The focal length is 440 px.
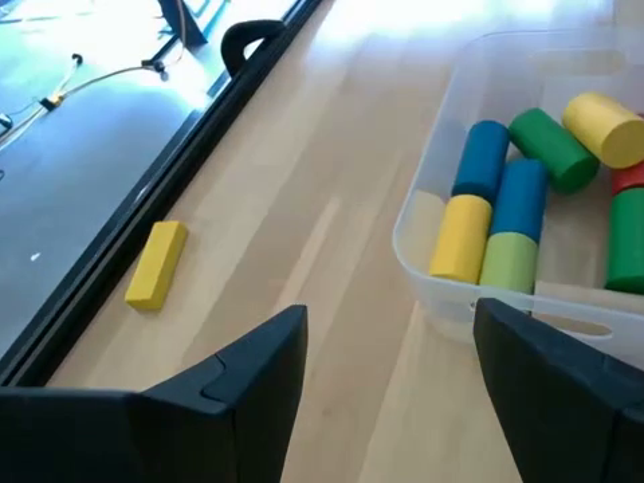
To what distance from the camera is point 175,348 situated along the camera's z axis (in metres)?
0.31

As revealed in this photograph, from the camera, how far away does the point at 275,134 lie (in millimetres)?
427

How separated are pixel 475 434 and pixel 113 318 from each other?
275 millimetres

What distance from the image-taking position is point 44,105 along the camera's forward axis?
9.111ft

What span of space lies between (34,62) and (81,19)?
1.805 feet

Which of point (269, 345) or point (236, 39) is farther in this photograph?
point (236, 39)

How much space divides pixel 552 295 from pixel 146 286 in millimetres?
276

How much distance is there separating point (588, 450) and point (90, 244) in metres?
1.99

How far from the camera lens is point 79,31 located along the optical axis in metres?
3.34

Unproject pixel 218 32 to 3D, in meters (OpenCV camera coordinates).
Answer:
(-0.644, -1.298, 2.722)

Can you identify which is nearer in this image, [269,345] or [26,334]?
[269,345]

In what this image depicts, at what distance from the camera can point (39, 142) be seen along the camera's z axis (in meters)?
2.49

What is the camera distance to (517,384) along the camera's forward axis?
0.08 m

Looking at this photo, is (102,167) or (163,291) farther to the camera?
(102,167)

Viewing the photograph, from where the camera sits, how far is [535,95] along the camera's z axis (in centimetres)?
33.4

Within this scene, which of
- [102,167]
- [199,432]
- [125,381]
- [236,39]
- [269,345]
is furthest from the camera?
[102,167]

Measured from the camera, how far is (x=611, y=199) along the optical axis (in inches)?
10.77

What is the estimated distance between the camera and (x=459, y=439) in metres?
0.22

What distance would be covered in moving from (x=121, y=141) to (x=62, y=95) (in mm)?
898

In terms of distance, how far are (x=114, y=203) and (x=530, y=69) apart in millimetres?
1965

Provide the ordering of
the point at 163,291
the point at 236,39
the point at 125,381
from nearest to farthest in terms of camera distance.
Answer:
the point at 125,381, the point at 163,291, the point at 236,39

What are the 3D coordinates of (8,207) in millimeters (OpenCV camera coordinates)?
(-1537, -168, 2167)

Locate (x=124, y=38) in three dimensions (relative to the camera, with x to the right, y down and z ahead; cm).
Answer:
(-138.9, -143.0, 309.0)
